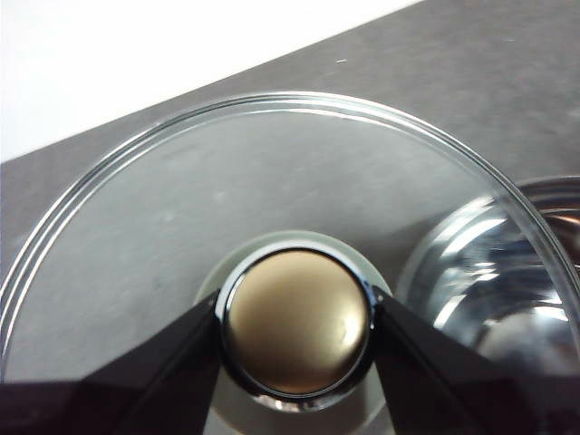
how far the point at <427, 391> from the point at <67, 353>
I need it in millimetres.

approximately 449 mm

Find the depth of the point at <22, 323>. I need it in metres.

approximately 0.459 m

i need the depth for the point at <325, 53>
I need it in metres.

approximately 0.620 m

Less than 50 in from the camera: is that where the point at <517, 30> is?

yes

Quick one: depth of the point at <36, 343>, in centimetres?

approximately 44.3 cm

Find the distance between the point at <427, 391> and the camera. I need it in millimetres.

approximately 84 mm

